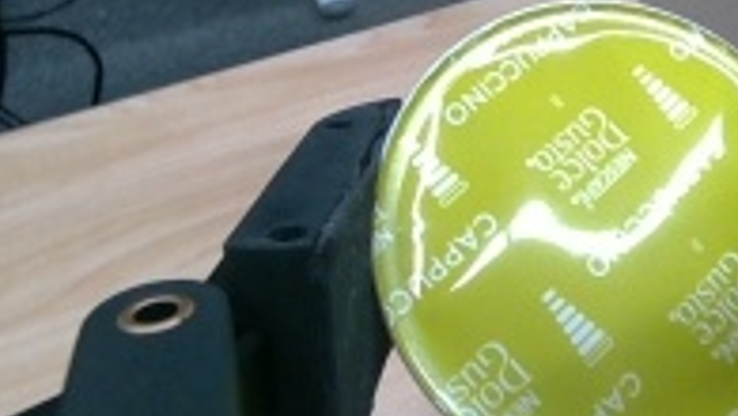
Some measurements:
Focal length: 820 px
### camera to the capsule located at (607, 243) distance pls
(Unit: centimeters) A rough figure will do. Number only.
7

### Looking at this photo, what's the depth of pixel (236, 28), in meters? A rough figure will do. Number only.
1.63

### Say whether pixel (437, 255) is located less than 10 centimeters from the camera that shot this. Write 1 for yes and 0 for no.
1

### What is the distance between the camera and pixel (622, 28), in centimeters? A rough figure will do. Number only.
8

